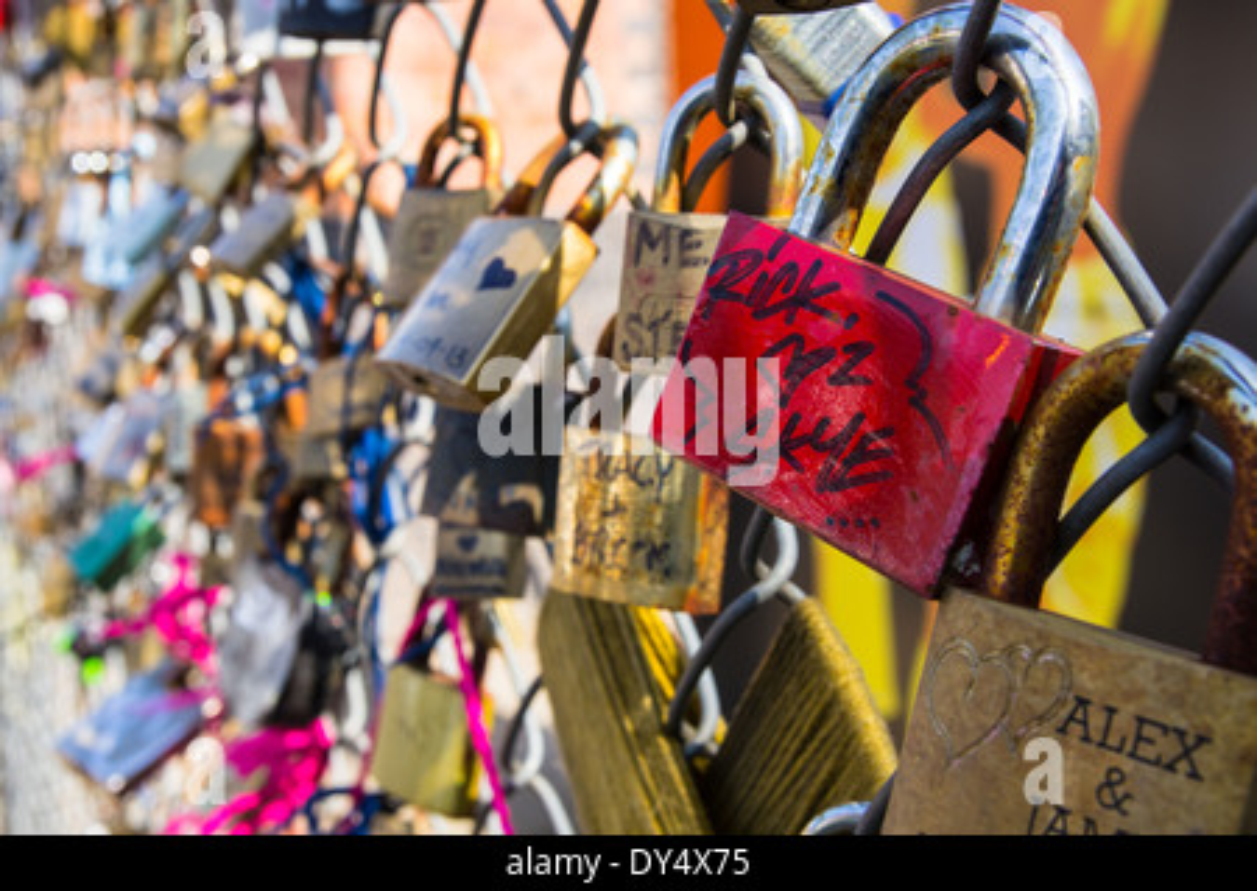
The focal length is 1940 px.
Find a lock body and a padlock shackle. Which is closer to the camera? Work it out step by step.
Lock body: at (850, 395), depth ≈ 25.9 cm
Padlock shackle: at (763, 113), depth ≈ 32.4 cm
Compare the depths: 25.9 < 32.4
Closer to the camera: lock body
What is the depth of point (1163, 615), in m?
0.342
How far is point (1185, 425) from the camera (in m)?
0.235
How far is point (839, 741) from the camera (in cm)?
31.1
